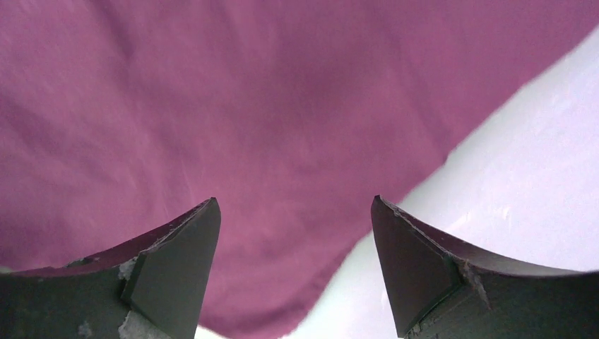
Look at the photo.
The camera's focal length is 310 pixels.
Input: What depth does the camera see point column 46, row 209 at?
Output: 19.5 cm.
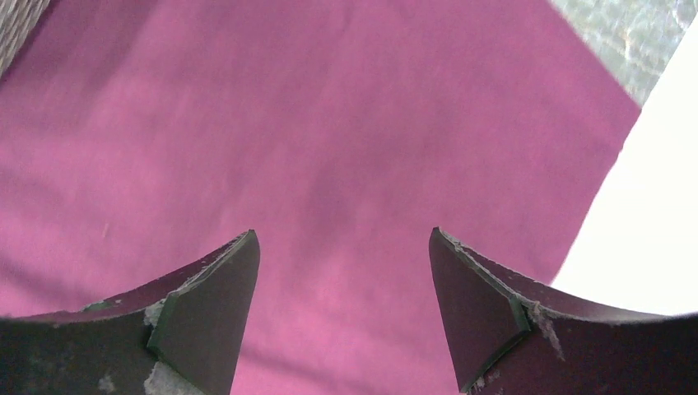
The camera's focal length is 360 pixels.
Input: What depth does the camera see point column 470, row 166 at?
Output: 25.0 cm.
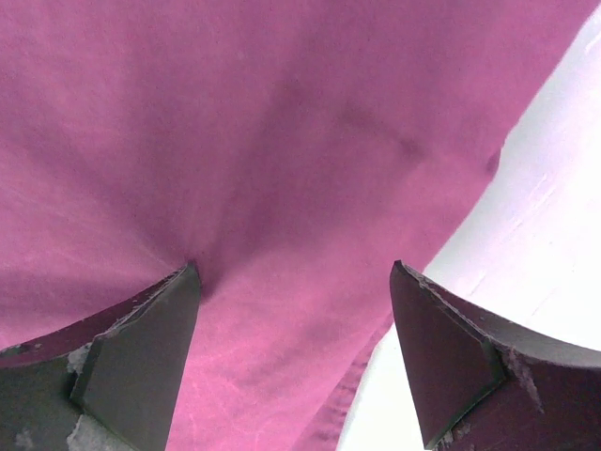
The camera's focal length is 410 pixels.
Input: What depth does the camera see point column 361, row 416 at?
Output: 25.1 cm.
